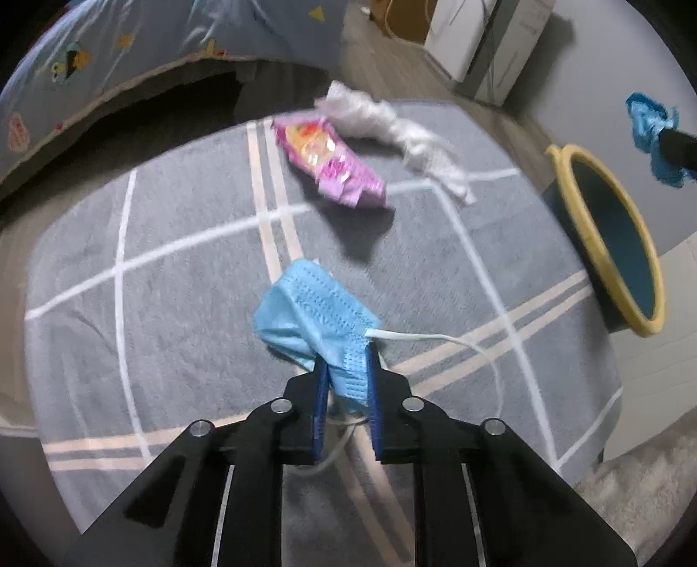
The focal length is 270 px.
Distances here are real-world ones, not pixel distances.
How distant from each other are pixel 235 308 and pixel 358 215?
98mm

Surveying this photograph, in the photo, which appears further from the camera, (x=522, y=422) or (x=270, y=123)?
(x=270, y=123)

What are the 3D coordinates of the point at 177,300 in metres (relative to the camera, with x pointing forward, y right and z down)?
(0.140, -0.105, 0.008)

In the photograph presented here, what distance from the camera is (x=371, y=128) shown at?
0.593 feet

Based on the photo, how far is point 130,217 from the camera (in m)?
0.15

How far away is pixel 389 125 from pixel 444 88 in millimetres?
839

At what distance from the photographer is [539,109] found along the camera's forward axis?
0.60 m

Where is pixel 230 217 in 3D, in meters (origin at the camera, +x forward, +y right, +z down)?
(0.163, -0.080, -0.048)

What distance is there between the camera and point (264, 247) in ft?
0.52

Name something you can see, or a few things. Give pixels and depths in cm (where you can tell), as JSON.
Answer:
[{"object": "white crumpled wad", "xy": [394, 127], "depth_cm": 18.4}, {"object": "grey checked rug", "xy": [174, 284], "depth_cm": 14.3}, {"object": "bag", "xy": [651, 131]}, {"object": "light blue face mask", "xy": [312, 312], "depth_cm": 11.8}, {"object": "pink snack wrapper", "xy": [329, 159], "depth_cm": 16.5}]

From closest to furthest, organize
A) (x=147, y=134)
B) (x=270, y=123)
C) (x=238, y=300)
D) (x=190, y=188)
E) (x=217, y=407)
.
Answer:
(x=217, y=407) < (x=238, y=300) < (x=190, y=188) < (x=270, y=123) < (x=147, y=134)

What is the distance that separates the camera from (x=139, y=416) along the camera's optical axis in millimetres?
110

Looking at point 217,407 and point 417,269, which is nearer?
point 217,407

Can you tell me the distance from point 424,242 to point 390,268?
1.29 inches

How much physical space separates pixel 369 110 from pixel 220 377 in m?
0.21

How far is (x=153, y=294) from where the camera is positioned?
0.14 metres

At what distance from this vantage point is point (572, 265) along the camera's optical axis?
0.18 meters

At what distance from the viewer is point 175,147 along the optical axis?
1.548 feet
